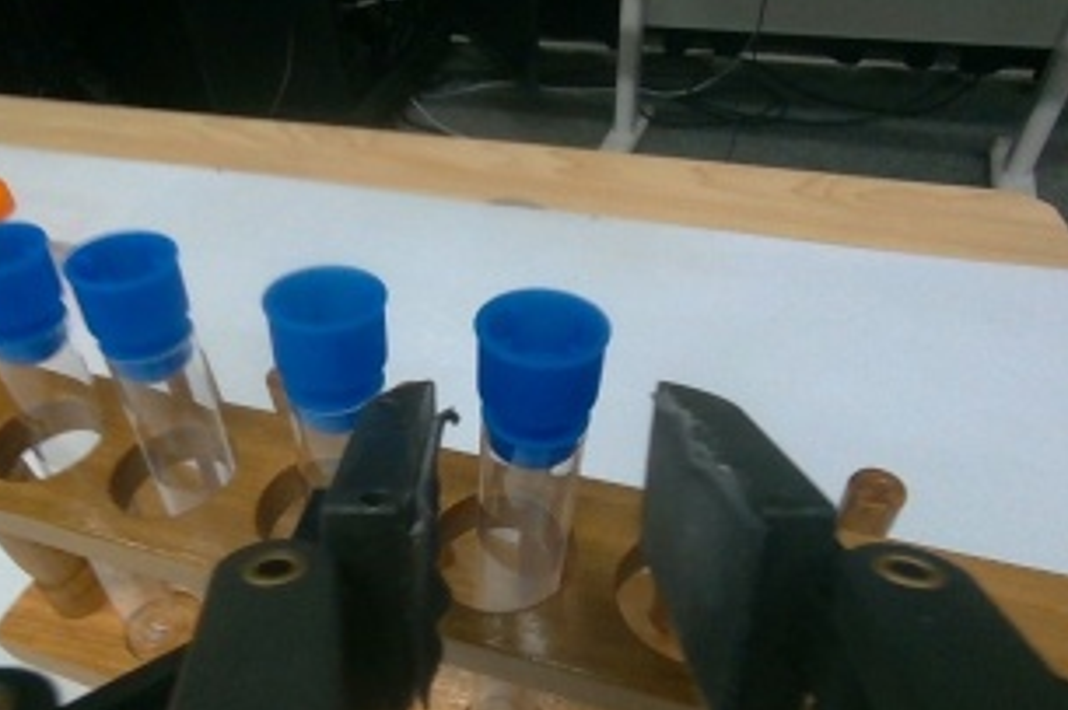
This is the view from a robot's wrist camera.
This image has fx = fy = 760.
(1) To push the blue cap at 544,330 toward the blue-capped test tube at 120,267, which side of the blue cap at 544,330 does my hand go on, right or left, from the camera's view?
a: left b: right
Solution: b
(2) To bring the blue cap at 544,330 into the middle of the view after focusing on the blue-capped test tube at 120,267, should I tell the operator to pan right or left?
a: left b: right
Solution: b
